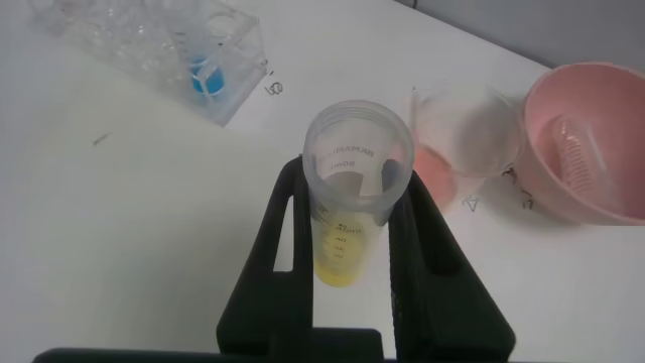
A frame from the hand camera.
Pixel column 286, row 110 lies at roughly 35 cm from the camera.
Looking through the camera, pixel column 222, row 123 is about 34 cm away.
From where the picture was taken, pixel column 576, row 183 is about 30 cm away.
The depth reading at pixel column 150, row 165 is 32 cm.
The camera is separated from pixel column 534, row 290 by 29 cm.
